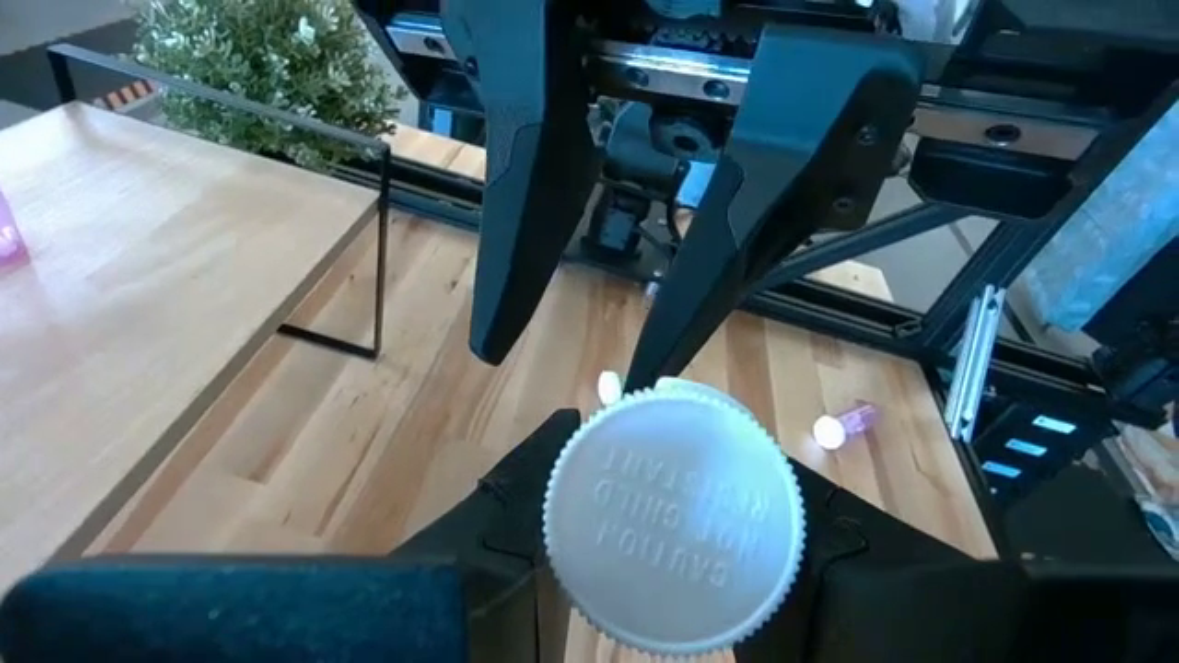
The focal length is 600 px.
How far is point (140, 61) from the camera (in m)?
0.426
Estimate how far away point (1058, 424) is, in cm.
66.9
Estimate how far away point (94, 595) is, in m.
0.034
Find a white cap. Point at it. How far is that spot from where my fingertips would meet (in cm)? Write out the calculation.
Where the fingertips would meet: pixel (648, 441), depth ≈ 11.0 cm
White cap: pixel (673, 498), depth ≈ 6.3 cm
Ahead = object depth - fingertip depth = 6.3 - 11.0 = -4.7 cm
Right of the fingertips ≈ -0.2 cm
Down from the fingertips ≈ -0.2 cm
Distance = √(ahead² + right² + down²) = √((-4.7)² + (-0.2)² + (-0.2)²) = 4.7 cm
